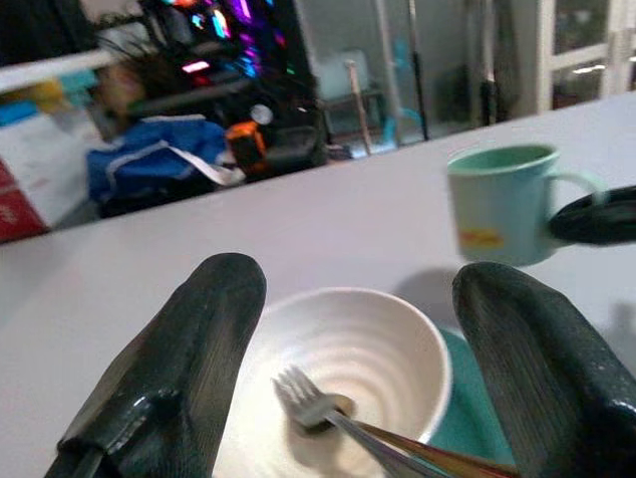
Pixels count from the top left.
Query: Report the depth value at the point at (260,305). (Unit: centimetres) A rough figure will do. Tell me briefly.
Result: Looks like 10 cm.
Query: Which is farther out, the point at (88,85) or the point at (30,194)? Tell me briefly.
Result: The point at (88,85) sits farther back.
Query: So which is further, the point at (340,391) or the point at (91,33)? Tell me briefly.
Result: The point at (91,33) is further.
Query: Which one is more in the foreground, the point at (242,335) or the point at (71,236)? Tell me briefly.
Result: Pretty sure it's the point at (242,335).
Query: I need the actual distance from the point at (91,33) to the point at (260,305), not the on-screen one. (Unit: centimetres) A rough figure will do. Tell me briefly.
Result: It comes to 117 cm.
